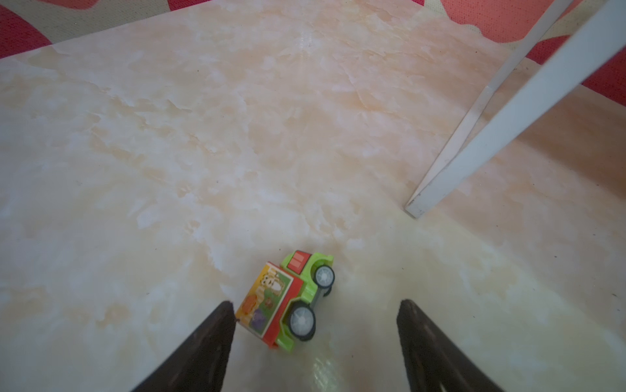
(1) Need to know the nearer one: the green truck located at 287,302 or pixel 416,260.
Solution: green truck located at 287,302
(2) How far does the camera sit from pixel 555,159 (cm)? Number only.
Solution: 21.8
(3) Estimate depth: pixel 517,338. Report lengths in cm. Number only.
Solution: 13.6
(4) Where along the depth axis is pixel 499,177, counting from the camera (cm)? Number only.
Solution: 19.9
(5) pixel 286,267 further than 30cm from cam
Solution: No.
